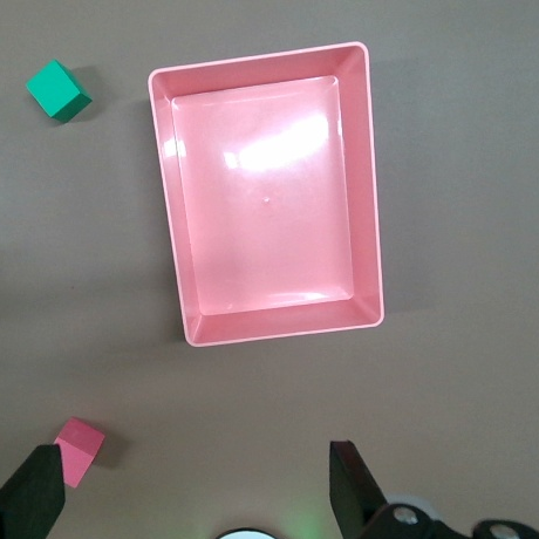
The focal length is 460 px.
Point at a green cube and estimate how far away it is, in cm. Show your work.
Position in the image: (55, 88)
Edges: (42, 106), (74, 79)
Apparent size = √((74 - 42)² + (106 - 79)²) = 42 px
Actual size ≈ 5.2 cm
Depth = focal length · actual size / apparent size = 460 · 5.2 / 42 = 57.0 cm
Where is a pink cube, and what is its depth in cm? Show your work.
Position in the image: (79, 439)
Edges: (55, 442), (91, 462)
Apparent size = √((91 - 55)² + (462 - 442)²) = 41 px
Actual size ≈ 5.8 cm
Depth = focal length · actual size / apparent size = 460 · 5.8 / 41 = 65.1 cm
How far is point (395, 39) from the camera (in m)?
0.569
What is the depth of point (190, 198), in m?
0.617
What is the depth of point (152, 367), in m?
0.671
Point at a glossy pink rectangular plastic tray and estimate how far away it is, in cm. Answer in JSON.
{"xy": [264, 137], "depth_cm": 59.7}
